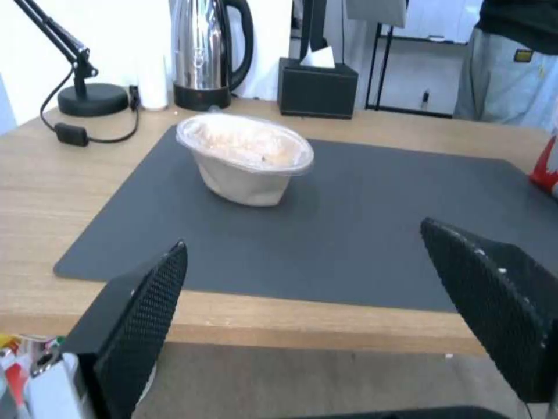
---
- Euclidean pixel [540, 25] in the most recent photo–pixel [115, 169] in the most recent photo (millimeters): 1340
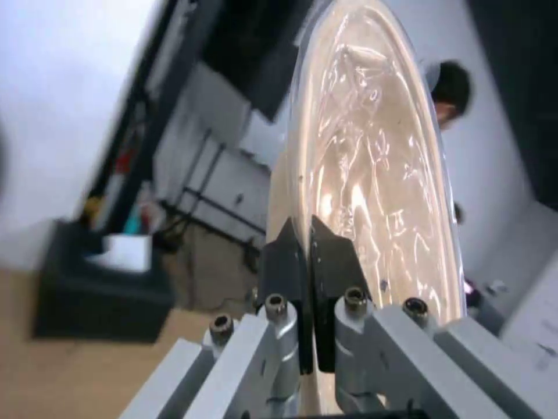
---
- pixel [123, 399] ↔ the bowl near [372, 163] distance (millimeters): 471
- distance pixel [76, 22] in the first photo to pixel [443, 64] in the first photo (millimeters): 3016
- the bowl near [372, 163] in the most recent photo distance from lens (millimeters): 198
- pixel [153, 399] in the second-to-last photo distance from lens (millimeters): 942
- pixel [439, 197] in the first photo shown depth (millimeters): 495
